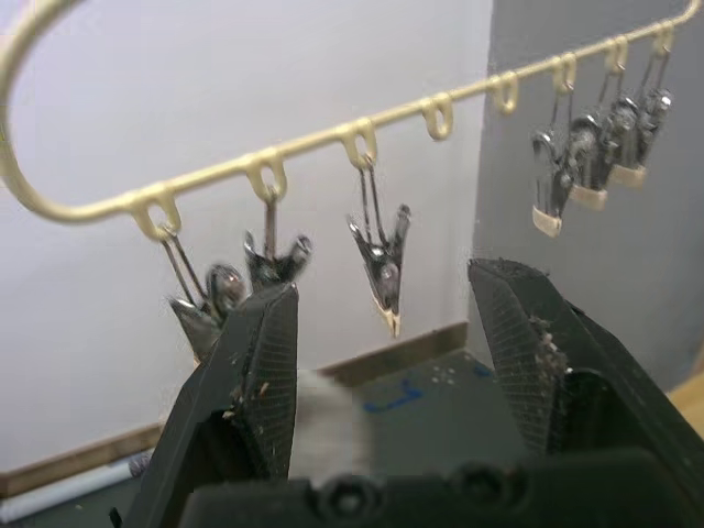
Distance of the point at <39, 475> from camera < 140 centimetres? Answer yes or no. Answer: Yes
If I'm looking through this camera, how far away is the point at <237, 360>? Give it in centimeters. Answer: 7.2 centimetres
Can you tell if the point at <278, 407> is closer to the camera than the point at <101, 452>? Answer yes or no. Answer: Yes
